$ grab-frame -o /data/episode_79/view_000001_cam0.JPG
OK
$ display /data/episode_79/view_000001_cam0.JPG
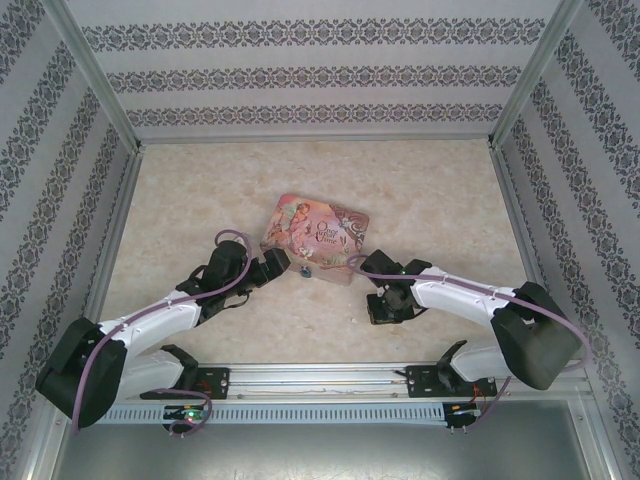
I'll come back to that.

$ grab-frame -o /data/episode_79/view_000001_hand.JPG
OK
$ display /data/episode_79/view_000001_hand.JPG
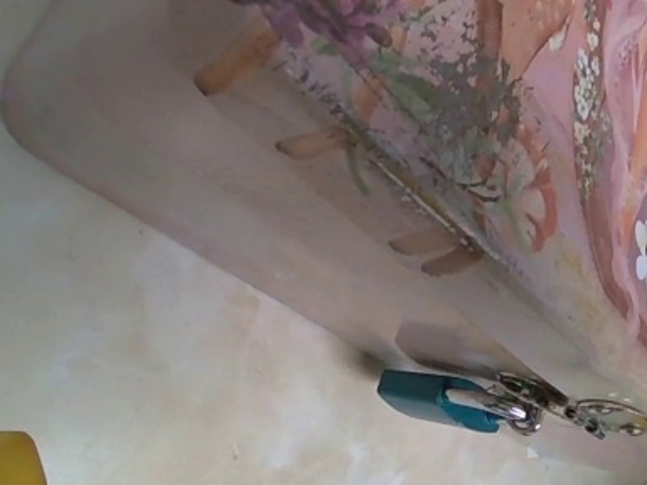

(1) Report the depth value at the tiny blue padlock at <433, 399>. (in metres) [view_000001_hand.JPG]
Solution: Approximately 0.166 m.
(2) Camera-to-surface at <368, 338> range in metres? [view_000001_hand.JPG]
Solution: That's 0.170 m.
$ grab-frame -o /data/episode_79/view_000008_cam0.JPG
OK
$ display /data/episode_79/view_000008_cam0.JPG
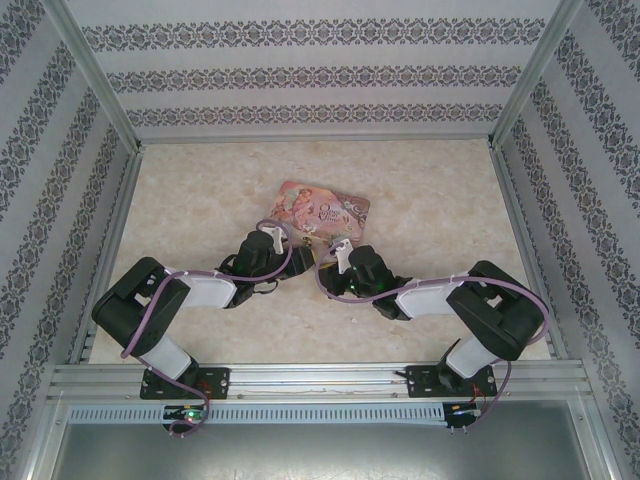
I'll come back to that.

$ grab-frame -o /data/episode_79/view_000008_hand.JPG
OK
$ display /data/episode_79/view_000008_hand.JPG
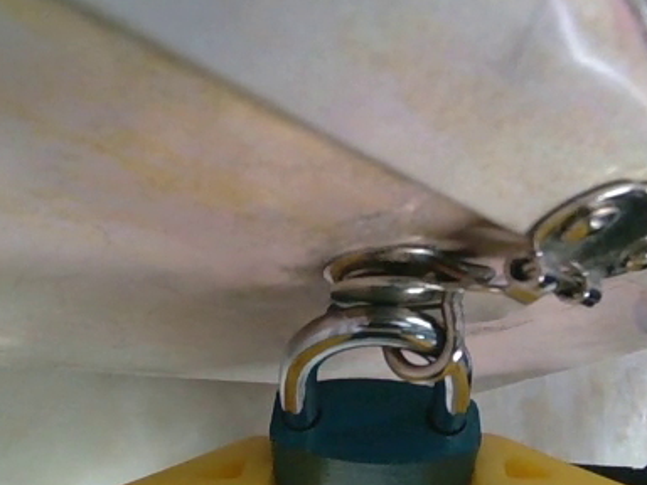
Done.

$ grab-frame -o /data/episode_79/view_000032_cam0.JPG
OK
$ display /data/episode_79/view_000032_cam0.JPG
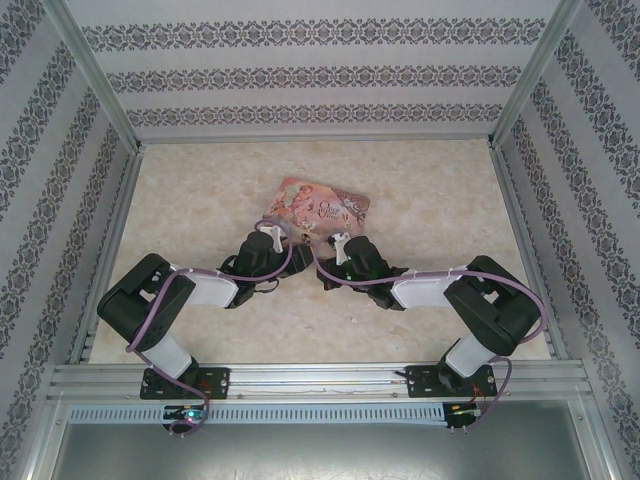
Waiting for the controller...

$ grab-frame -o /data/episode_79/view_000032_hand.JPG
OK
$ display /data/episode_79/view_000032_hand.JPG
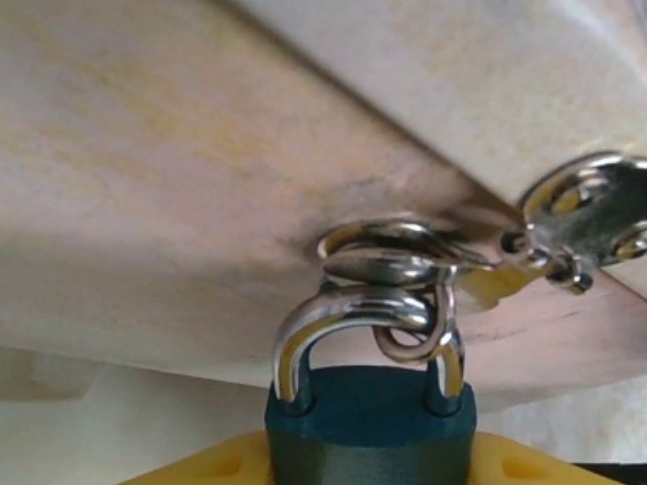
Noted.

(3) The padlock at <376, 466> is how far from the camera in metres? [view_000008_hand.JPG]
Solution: 0.077 m.
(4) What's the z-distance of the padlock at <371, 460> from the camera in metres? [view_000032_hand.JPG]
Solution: 0.074 m, roughly.
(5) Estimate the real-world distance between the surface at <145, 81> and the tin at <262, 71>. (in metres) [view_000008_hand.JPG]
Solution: ~0.008 m
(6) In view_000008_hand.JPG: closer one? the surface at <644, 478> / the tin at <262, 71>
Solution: Going with the tin at <262, 71>.
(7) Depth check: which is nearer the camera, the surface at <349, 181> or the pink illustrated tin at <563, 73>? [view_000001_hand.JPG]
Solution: The surface at <349, 181> is closest.
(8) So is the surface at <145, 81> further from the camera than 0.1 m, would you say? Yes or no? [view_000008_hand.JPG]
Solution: no
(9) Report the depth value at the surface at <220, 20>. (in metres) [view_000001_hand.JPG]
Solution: That's 0.070 m.
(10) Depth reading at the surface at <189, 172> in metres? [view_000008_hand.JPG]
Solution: Roughly 0.056 m from the viewpoint.
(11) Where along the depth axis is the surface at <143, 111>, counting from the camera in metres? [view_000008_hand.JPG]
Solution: Approximately 0.048 m.
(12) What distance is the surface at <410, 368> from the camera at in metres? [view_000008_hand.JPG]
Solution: About 0.076 m from the camera.
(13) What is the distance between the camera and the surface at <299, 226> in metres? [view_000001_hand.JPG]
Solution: Depth: 0.108 m.
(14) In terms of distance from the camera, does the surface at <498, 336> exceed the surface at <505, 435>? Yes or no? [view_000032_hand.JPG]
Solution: no
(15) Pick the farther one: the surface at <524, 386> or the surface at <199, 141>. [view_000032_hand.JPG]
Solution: The more distant is the surface at <524, 386>.
